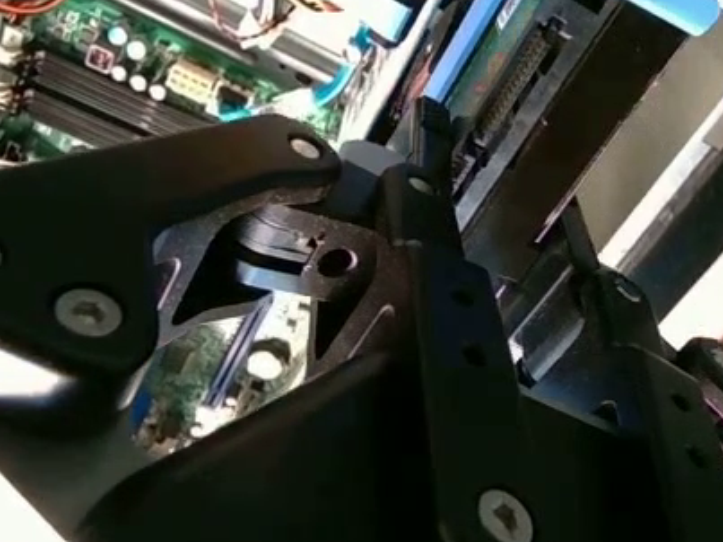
Question: So how far away from us is the spot at pixel column 713, row 295 in this picture? (Unit: millimetres) Reply in plain English.
Answer: The scene depth at the spot at pixel column 713, row 295 is 411 mm.

Question: So how far away from us is the spot at pixel column 320, row 216 in this picture? (Unit: millimetres) Reply in plain English.
Answer: The scene depth at the spot at pixel column 320, row 216 is 112 mm.

Question: So how far away from us is the spot at pixel column 711, row 257 in this picture? (Unit: millimetres) Reply in plain English.
Answer: The scene depth at the spot at pixel column 711, row 257 is 190 mm.

Question: So how far away from us is the spot at pixel column 356, row 160 in this picture? (Unit: millimetres) Reply in plain English.
Answer: The scene depth at the spot at pixel column 356, row 160 is 126 mm.

Question: So how far away from us is the spot at pixel column 540, row 354 in this picture? (Unit: millimetres) Reply in plain English.
Answer: The scene depth at the spot at pixel column 540, row 354 is 127 mm.

Question: So how far away from us is the spot at pixel column 70, row 314 in this picture? (Unit: millimetres) Reply in plain English.
Answer: The scene depth at the spot at pixel column 70, row 314 is 72 mm.

Question: What distance separates the spot at pixel column 472, row 83 from the camera? (Unit: millimetres) Reply in plain English.
Answer: Seen from the camera, the spot at pixel column 472, row 83 lies at a depth of 147 mm.

